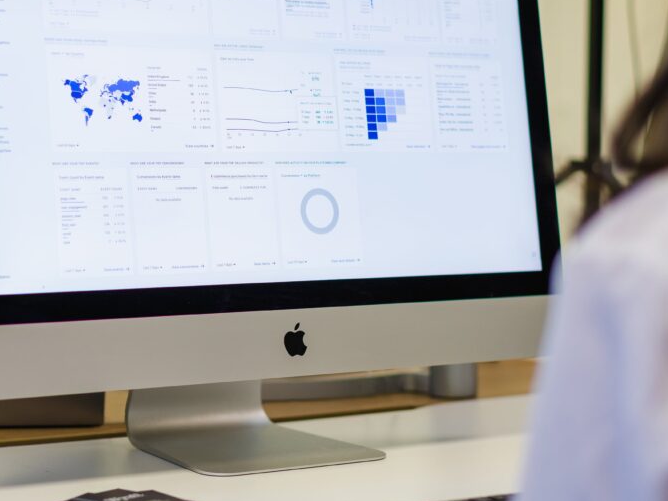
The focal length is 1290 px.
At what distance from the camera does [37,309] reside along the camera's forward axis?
914mm

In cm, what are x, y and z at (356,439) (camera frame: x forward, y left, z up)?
(115, -2, -17)

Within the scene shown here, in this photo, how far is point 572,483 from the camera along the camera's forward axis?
48 centimetres

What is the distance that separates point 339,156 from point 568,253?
0.50m

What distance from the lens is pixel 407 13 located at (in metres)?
1.10

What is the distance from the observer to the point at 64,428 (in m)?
1.16

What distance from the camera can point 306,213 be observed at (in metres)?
1.03

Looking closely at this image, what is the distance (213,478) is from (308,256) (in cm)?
19

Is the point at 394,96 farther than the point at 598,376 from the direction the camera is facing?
Yes

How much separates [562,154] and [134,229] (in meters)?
3.20

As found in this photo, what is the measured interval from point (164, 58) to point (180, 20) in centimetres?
3

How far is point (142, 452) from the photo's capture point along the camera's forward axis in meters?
1.07

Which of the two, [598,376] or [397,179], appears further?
[397,179]

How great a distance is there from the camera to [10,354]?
0.90 meters

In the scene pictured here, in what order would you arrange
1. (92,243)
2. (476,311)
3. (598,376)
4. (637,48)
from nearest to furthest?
(598,376), (92,243), (476,311), (637,48)

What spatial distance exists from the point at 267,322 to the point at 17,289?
0.66 ft

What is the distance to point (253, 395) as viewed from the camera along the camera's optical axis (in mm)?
1142

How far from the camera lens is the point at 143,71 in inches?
38.4

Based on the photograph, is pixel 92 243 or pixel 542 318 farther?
pixel 542 318

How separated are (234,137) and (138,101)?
0.08m

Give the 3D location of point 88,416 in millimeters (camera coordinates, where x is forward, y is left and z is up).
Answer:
(1166, 222, -150)

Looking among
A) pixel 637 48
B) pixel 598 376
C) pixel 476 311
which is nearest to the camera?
pixel 598 376

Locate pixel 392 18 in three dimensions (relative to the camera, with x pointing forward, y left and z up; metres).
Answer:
(1.09, -0.05, 0.20)
